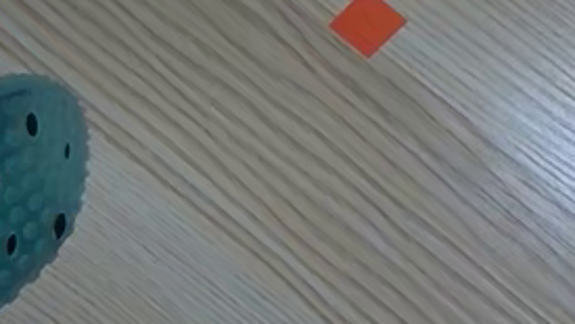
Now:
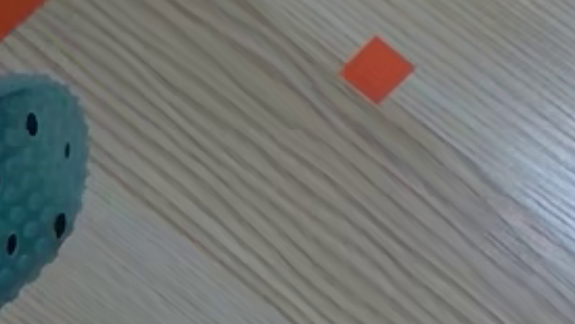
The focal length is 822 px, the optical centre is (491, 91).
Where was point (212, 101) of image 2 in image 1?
[198, 53]
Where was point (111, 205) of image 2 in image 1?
[96, 158]
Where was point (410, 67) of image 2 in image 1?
[402, 20]
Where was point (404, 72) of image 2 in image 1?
[395, 25]
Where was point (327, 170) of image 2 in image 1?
[316, 124]
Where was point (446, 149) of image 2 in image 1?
[438, 104]
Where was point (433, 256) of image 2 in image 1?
[425, 211]
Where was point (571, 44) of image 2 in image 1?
out of view
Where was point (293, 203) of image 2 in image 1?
[282, 158]
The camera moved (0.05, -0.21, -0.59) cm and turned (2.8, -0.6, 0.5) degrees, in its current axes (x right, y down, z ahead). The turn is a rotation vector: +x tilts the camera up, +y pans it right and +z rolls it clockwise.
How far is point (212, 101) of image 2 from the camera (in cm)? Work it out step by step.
Same point in image 1: (198, 53)
Lens distortion: small
Corrected for the turn = (198, 53) rotated by (-2.8, 0.6, -0.5) degrees = (208, 96)
Shift in y = 96 - 101 = -5 px, too small to triangulate
Depth ≈ 28.8 cm
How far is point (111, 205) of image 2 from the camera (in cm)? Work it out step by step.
Same point in image 1: (96, 158)
Lens distortion: small
Corrected for the turn = (96, 158) rotated by (-2.8, 0.6, -0.5) degrees = (105, 202)
Shift in x = 105 - 111 = -6 px, too small to triangulate
Depth ≈ 27.1 cm
